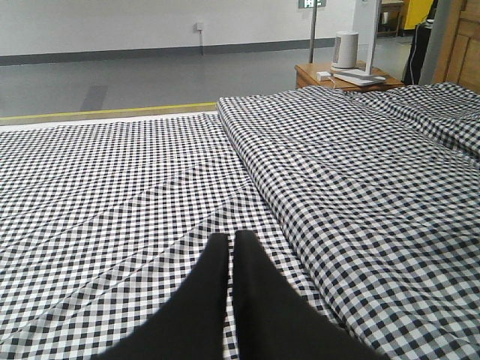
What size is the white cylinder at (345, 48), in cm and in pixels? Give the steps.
Real size ≈ 18.4 cm
Opposite edges: (343, 68), (347, 31)
Apparent size = sqrt((347 - 343)^2 + (68 - 31)^2) = 37 px
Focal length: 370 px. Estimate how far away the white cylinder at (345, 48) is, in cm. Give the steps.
Distance from the camera = focal length * real size / apparent size = 370 * 18.4 / 37 = 184.0 cm
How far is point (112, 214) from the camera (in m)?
0.886
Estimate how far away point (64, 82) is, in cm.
382.4
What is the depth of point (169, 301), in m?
0.076
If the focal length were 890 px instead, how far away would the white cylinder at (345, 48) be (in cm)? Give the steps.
Distance from the camera = focal length * real size / apparent size = 890 * 18.4 / 37 = 442.6 cm
